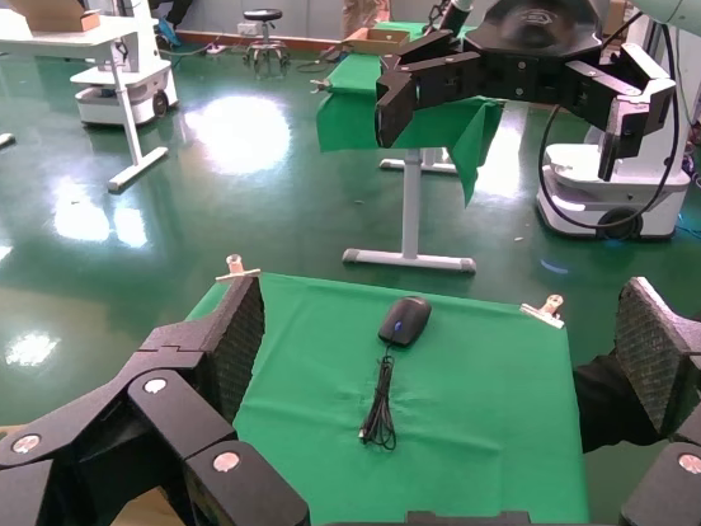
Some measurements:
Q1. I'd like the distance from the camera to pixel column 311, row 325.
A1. Estimated at 86.1 centimetres.

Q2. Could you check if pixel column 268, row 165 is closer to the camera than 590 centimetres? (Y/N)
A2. Y

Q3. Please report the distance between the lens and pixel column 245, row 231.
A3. Pixel column 245, row 231 sits about 272.7 centimetres away.

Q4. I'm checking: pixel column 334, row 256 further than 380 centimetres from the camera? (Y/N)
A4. N

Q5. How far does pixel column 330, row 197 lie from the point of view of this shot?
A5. The depth is 301.5 centimetres.

